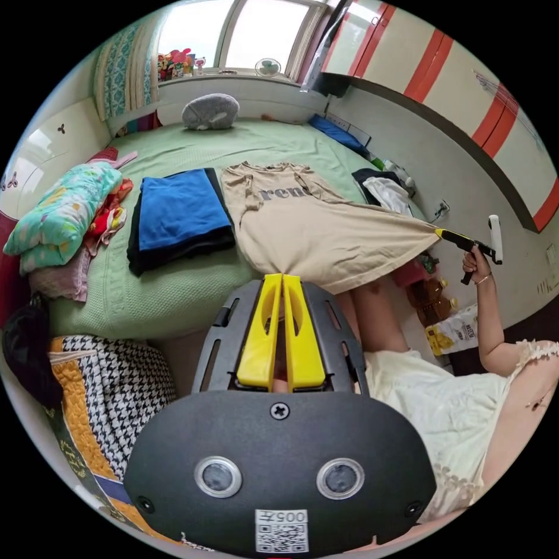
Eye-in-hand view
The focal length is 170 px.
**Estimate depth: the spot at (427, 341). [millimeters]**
1051 mm.

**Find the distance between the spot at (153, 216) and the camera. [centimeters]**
36.8 cm.

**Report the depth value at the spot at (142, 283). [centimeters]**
37.0 cm.

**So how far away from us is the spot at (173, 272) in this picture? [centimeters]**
40.7 cm.

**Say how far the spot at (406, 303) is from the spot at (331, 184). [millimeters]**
1159 mm.

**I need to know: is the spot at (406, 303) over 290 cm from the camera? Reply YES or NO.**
NO.

